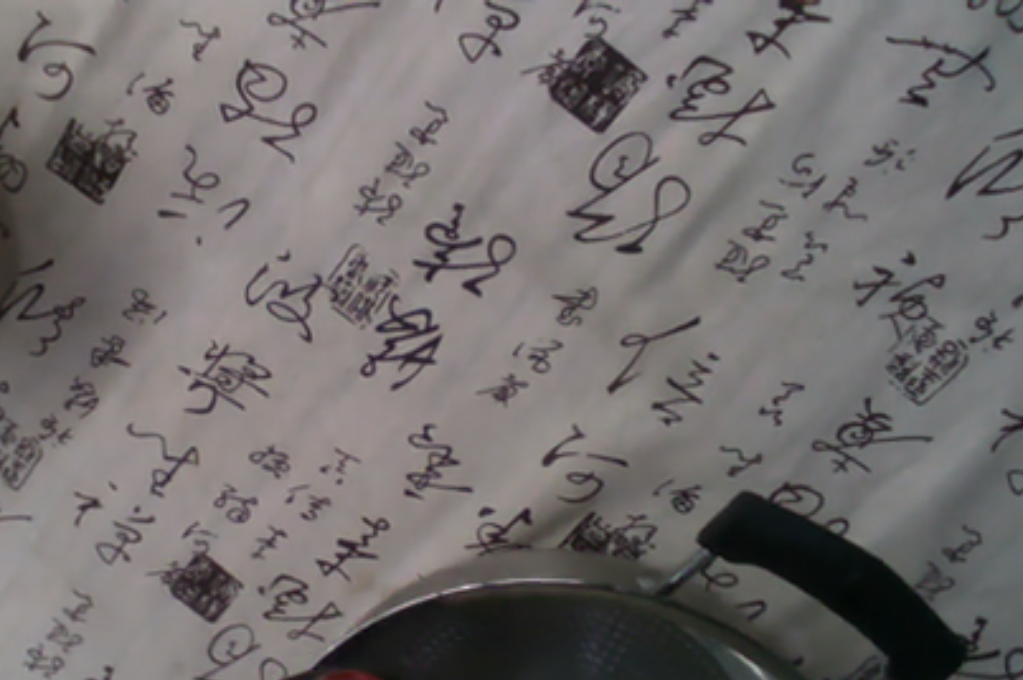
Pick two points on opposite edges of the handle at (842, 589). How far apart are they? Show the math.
Actual span: about 10.3 cm
Edge pixels: (726, 505), (954, 670)
Apparent span = sqrt((954 - 726)^2 + (670 - 505)^2) = 281 px
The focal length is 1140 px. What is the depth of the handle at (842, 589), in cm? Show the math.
Depth = focal length * actual span / apparent span = 1140 * 10.3 / 281 = 41.8 cm
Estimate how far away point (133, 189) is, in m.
0.538
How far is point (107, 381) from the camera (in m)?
0.571
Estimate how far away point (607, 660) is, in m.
0.565
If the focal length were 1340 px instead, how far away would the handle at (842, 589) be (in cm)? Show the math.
Depth = focal length * actual span / apparent span = 1340 * 10.3 / 281 = 49.1 cm
